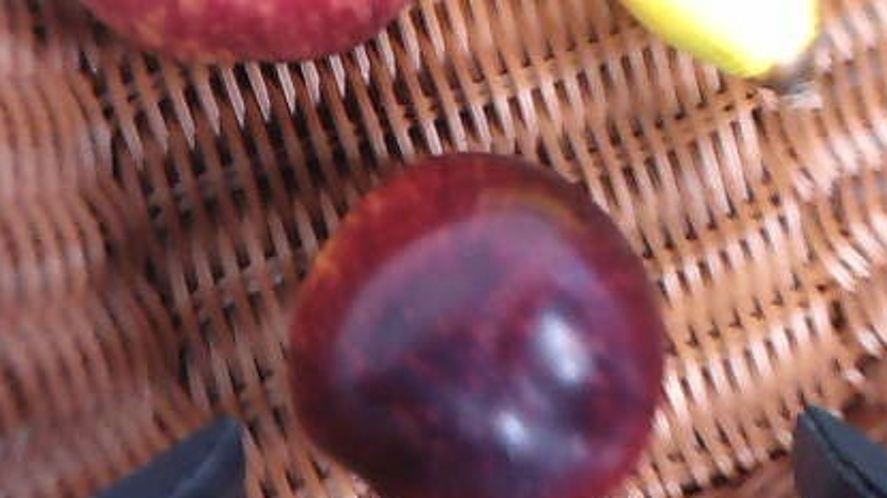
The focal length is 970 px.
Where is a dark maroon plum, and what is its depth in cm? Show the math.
Pixel: (479, 334)
Edges: (340, 227), (629, 467)
Size in pixels = √((629 - 340)² + (467 - 227)²) = 376 px
Real size ≈ 5.8 cm
Depth = focal length · real size / size in pixels = 970 · 5.8 / 376 = 15.0 cm
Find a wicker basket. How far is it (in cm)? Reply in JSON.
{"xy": [75, 225], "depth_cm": 17.4}
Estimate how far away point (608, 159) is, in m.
0.20
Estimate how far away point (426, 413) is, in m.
0.14
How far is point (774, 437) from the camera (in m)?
0.20
